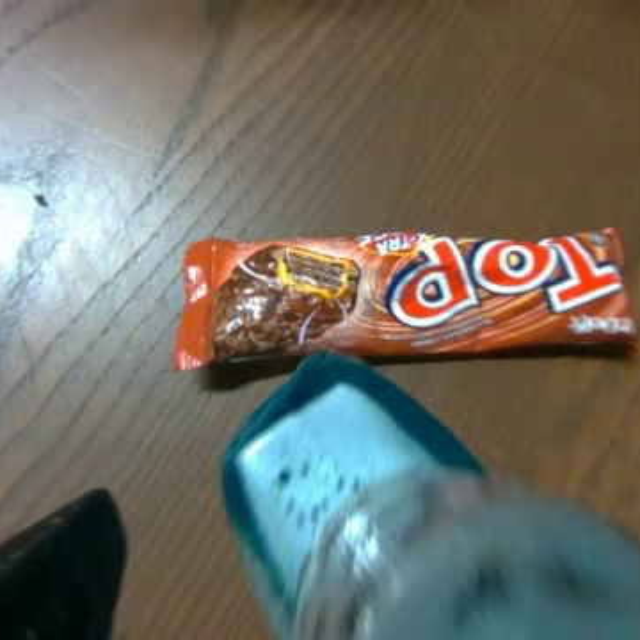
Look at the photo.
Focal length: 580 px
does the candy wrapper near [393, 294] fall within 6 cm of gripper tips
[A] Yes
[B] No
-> [B] No
